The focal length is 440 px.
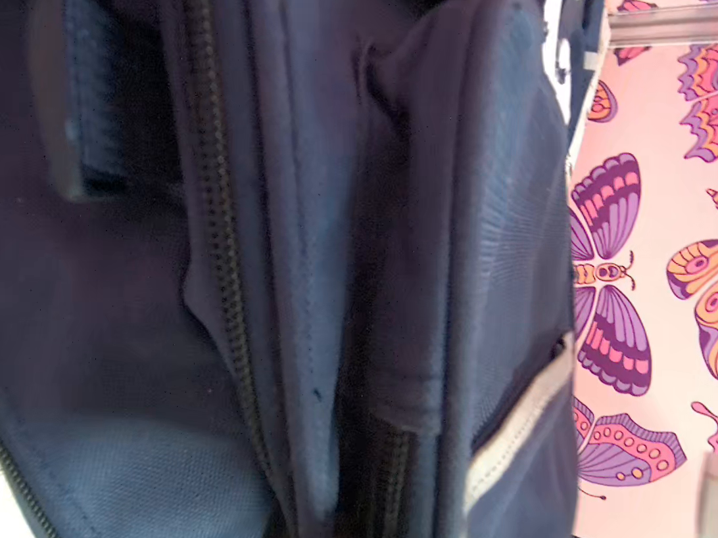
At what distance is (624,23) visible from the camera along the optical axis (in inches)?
27.92

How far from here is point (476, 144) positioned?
0.224 feet

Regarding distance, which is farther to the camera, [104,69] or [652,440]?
[652,440]

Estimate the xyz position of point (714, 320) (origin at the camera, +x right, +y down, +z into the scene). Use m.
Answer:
(0.464, 0.063, 0.641)

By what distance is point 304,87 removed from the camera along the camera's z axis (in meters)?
0.062

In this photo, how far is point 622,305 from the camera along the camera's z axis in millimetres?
696

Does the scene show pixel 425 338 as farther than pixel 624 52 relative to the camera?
No

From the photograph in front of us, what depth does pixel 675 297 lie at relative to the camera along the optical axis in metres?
0.665

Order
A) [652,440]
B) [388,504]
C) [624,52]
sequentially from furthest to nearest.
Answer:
[624,52]
[652,440]
[388,504]

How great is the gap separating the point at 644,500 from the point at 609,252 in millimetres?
327

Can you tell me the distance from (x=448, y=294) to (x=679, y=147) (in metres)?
0.768

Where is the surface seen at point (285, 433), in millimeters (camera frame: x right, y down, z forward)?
(-13, 26, 74)

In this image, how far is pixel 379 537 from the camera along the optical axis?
80mm

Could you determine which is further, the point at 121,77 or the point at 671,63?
the point at 671,63

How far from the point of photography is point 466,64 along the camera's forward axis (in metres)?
0.068

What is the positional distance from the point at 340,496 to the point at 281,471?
1.5cm

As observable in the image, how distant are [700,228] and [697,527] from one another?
57.9 centimetres

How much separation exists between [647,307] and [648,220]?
11.8cm

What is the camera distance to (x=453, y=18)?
0.228 ft

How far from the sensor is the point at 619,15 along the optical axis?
2.321 feet

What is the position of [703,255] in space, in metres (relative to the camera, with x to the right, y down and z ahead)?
(0.460, -0.018, 0.655)

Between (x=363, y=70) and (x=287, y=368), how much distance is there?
47mm

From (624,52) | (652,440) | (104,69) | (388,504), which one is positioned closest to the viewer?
(104,69)
